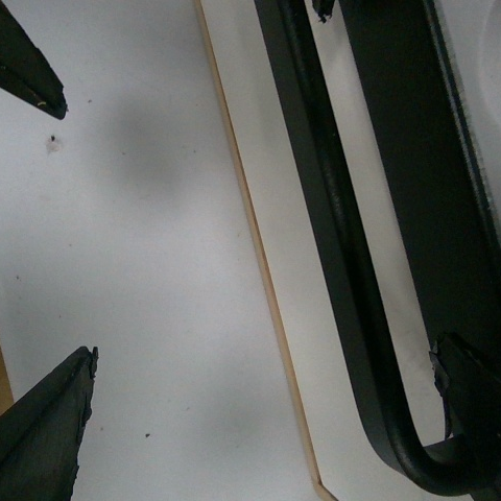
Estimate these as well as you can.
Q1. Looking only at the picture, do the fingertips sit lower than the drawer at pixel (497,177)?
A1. yes

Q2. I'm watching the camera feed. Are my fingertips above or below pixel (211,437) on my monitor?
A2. above

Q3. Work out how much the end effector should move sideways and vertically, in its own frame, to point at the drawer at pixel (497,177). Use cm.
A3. right 5.5 centimetres / up 3.9 centimetres

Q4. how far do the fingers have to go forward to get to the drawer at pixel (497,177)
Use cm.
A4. roughly 1.1 centimetres

